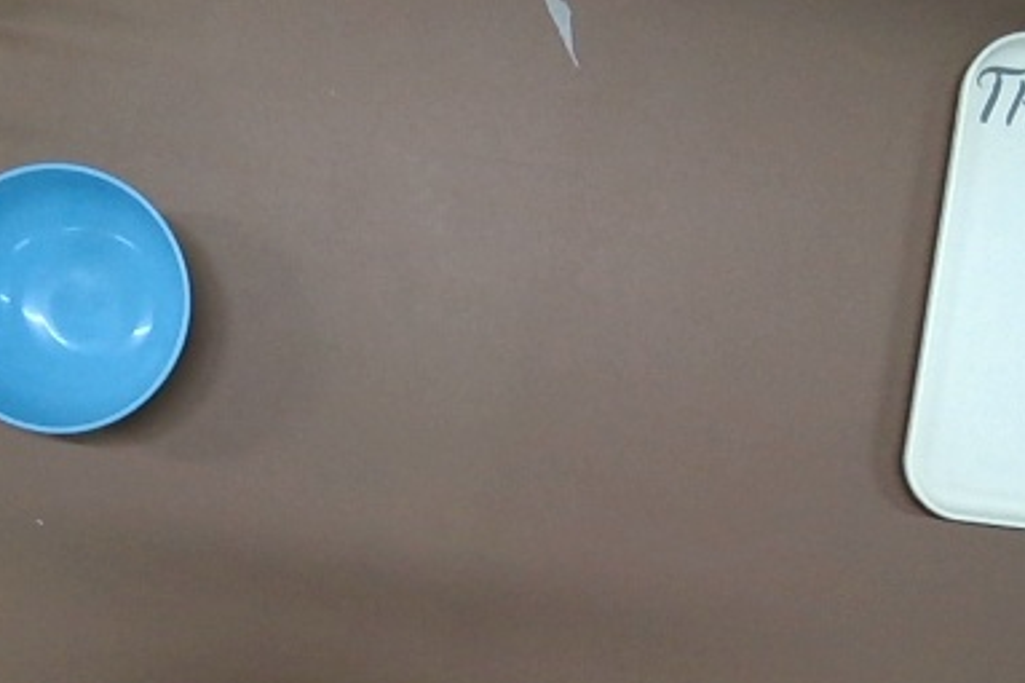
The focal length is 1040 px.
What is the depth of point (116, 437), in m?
0.571
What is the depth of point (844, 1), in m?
0.557
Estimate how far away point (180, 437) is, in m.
0.571
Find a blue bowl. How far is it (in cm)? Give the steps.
Position in the image: (54, 287)
Edge pixels: (56, 164), (56, 432)
Apparent size = 432 − 164 = 268 px
Physical size ≈ 13.5 cm
Depth = focal length × physical size ÷ apparent size = 1040 × 13.5 ÷ 268 = 52.4 cm
